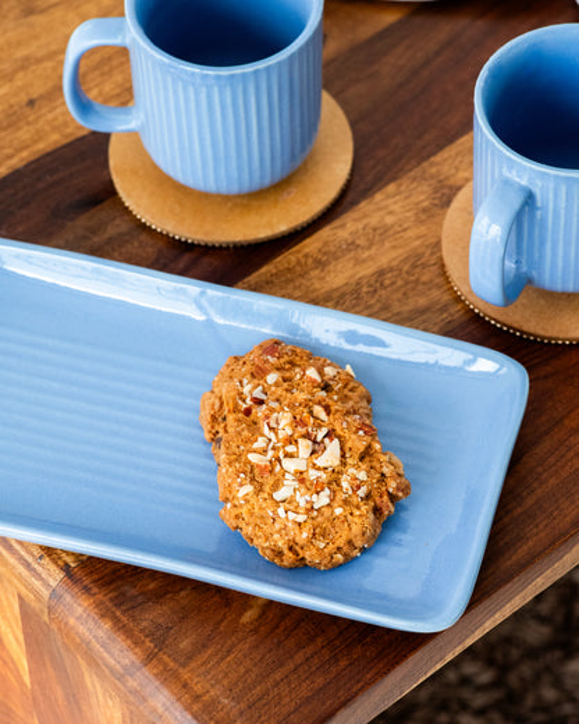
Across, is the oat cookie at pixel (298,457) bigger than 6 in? No.
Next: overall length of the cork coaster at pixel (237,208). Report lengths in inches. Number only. 4.0
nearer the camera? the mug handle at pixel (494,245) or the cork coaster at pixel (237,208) mug handle
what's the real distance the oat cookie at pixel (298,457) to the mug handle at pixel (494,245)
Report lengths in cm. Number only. 11.3
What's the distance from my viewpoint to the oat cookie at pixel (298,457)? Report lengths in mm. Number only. 569
